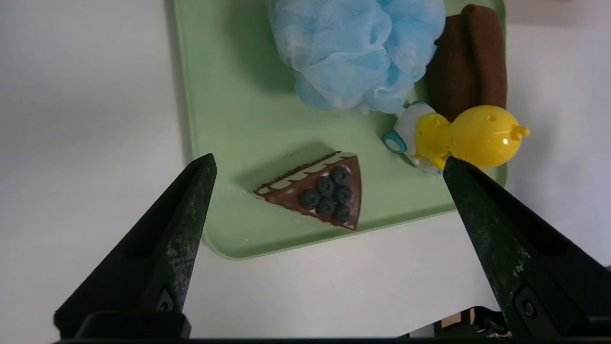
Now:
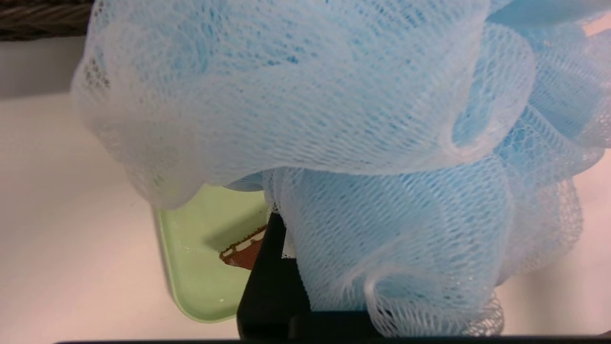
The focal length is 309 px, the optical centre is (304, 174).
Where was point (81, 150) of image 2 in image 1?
[104, 63]
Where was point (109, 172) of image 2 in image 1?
[135, 93]
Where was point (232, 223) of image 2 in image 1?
[262, 164]
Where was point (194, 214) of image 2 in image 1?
[225, 150]
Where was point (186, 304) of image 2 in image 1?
[211, 242]
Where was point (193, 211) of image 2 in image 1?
[224, 147]
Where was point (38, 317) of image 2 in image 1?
[51, 244]
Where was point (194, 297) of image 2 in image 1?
[219, 235]
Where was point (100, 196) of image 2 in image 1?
[125, 118]
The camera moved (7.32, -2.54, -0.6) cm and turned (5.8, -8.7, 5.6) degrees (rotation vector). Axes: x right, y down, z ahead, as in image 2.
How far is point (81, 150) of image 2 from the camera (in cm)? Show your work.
In image 1: (104, 63)
Lens distortion: small
Without the rotation = (104, 63) rotated by (-5.8, 8.7, -5.6) degrees = (162, 120)
Parallax in x = 162 - 81 = 81 px
Pixels from centre = 162 - 304 = -142 px
Depth = (focal length · move right - pixels from centre · move ahead) / parallax = (309 · 7.32 - (-142) · (-0.6)) / 81 = (2261.88 - 85.2) / 81 = 2176.68 / 81 = 26.9 cm
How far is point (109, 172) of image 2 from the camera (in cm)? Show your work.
In image 1: (135, 93)
Lens distortion: small
Without the rotation = (135, 93) rotated by (-5.8, 8.7, -5.6) degrees = (189, 143)
Parallax in x = 189 - 109 = 80 px
Pixels from centre = 189 - 304 = -115 px
Depth = (focal length · move right - pixels from centre · move ahead) / parallax = (309 · 7.32 - (-115) · (-0.6)) / 80 = (2261.88 - 69) / 80 = 2192.88 / 80 = 27.4 cm
